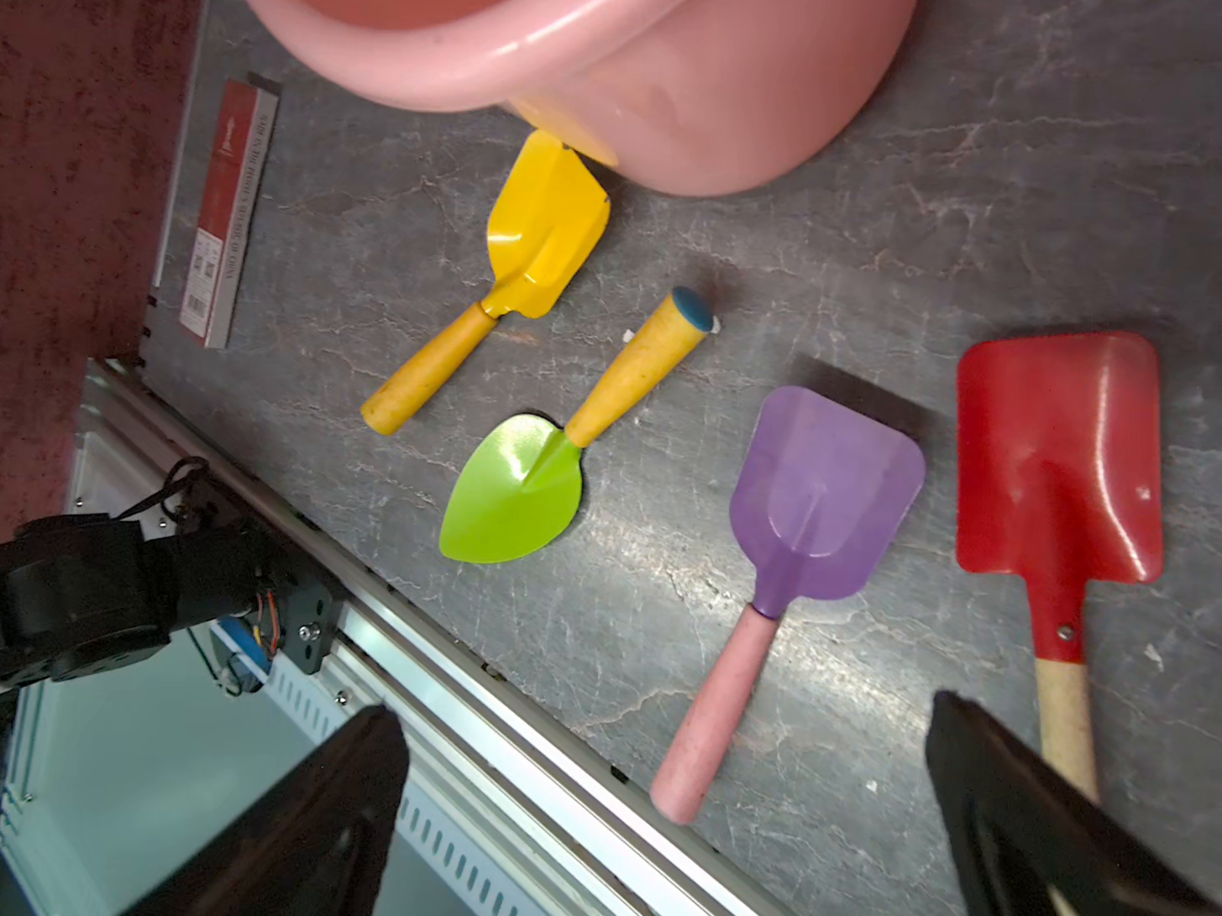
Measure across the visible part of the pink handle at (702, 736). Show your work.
True size ≈ 9.9 cm
Opposite edges: (666, 816), (760, 614)
Size in the image = sqrt((760 - 666)^2 + (816 - 614)^2) = 223 px
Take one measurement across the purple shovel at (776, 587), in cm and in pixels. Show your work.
True size ≈ 19.7 cm
Opposite edges: (669, 818), (857, 413)
Size in the image = sqrt((857 - 669)^2 + (818 - 413)^2) = 447 px
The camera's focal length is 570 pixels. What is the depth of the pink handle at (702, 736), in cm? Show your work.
Distance from the camera = focal length * true size / size in the image = 570 * 9.9 / 223 = 25.3 cm
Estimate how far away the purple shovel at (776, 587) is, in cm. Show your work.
Distance from the camera = focal length * true size / size in the image = 570 * 19.7 / 447 = 25.1 cm
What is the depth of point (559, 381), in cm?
33.1
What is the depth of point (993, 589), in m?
0.242
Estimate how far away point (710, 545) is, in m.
0.294
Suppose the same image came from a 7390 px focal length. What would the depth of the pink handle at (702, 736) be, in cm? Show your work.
Distance from the camera = focal length * true size / size in the image = 7390 * 9.9 / 223 = 328.1 cm
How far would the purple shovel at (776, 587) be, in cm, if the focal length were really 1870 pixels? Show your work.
Distance from the camera = focal length * true size / size in the image = 1870 * 19.7 / 447 = 82.4 cm
